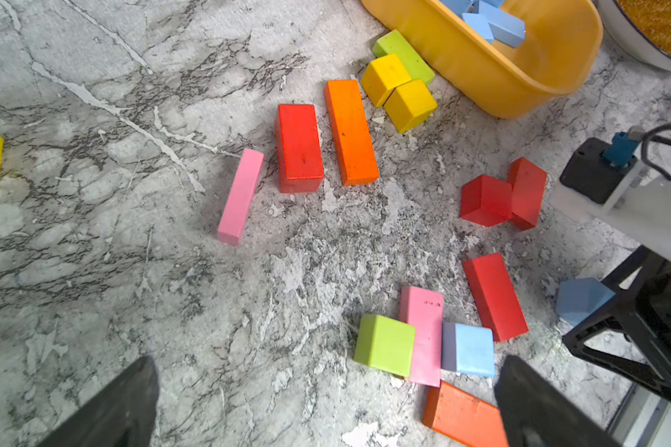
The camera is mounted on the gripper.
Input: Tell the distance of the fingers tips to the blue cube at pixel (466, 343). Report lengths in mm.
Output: The gap is 176 mm.
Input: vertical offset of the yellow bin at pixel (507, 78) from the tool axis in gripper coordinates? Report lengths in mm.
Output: In gripper coordinates, the vertical correction needed to align with the yellow bin at pixel (507, 78) is 24 mm up.
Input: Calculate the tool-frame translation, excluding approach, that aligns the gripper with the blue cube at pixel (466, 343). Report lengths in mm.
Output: The in-plane displacement from the gripper axis to the blue cube at pixel (466, 343) amounts to 97 mm to the right and 110 mm down.
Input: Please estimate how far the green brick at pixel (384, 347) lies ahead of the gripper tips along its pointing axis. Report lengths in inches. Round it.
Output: The green brick at pixel (384, 347): 3 in.
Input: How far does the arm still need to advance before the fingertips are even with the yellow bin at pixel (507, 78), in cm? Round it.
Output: Something like 24 cm.
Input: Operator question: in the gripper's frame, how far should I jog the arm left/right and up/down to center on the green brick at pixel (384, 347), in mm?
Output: You'd move 39 mm to the right and 100 mm down.
